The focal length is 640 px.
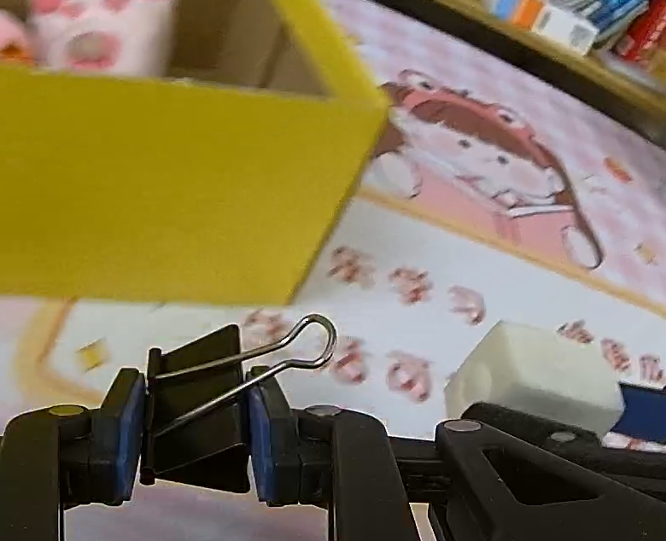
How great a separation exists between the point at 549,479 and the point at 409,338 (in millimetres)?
244

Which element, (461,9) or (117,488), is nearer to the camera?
(117,488)

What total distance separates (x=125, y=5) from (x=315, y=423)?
28.4 cm

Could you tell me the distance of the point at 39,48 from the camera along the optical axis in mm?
305

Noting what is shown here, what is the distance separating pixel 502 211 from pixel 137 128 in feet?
1.046

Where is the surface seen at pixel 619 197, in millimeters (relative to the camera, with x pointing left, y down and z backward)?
(-282, -65, -574)

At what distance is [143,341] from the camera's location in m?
0.262

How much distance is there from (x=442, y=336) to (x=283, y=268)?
106 millimetres

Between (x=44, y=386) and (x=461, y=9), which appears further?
(x=461, y=9)

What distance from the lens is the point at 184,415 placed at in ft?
0.397

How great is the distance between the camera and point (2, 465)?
2.94 inches

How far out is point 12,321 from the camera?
24.0cm

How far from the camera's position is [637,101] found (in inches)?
28.82

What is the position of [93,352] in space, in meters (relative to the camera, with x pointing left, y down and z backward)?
(0.097, 0.035, -0.248)

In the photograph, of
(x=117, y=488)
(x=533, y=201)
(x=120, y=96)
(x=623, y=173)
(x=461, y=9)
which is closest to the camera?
(x=117, y=488)

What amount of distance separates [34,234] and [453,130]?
0.377 meters

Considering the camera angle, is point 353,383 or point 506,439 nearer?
point 506,439

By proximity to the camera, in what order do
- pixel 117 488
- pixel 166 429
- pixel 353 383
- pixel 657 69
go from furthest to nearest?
pixel 657 69, pixel 353 383, pixel 166 429, pixel 117 488

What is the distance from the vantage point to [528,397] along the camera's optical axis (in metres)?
0.204

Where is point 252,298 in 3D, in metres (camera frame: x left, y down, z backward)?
(0.037, 0.013, -0.294)

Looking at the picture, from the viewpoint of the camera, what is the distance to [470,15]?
686 millimetres

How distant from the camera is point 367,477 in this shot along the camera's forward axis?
0.271 ft

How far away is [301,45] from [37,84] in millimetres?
149
